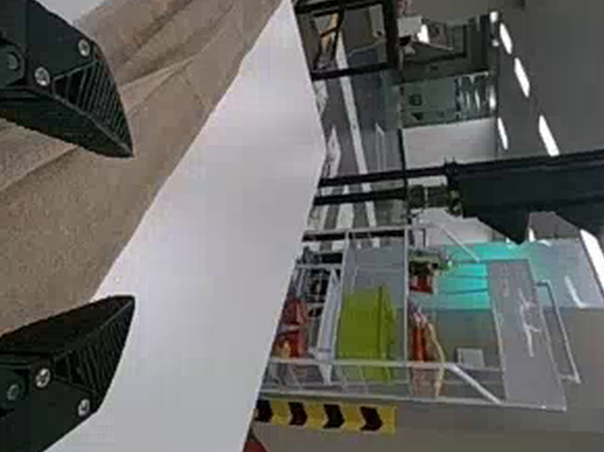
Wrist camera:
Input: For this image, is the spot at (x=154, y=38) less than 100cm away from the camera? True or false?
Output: true
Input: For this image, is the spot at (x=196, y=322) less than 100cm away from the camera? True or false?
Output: true
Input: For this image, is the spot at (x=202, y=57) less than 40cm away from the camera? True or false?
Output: false
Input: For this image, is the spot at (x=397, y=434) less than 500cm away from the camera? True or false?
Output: true
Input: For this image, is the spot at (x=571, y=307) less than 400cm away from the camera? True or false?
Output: true
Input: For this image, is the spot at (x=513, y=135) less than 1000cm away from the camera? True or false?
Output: true
